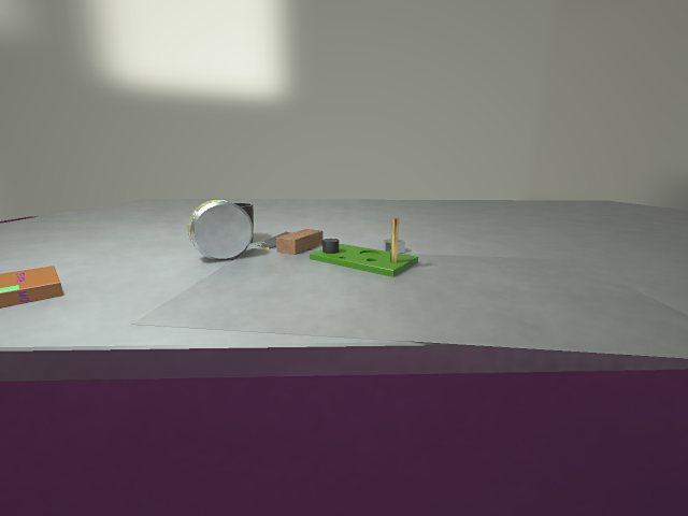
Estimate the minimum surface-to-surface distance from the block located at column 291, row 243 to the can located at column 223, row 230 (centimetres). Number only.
4.0
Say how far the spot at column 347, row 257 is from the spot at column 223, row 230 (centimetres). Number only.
17.9
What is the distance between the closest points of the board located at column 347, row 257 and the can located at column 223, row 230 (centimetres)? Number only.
9.0
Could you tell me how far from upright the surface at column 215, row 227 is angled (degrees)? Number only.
0
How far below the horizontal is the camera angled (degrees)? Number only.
16
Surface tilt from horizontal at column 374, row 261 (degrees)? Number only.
5
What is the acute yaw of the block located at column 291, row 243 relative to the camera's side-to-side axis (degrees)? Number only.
64
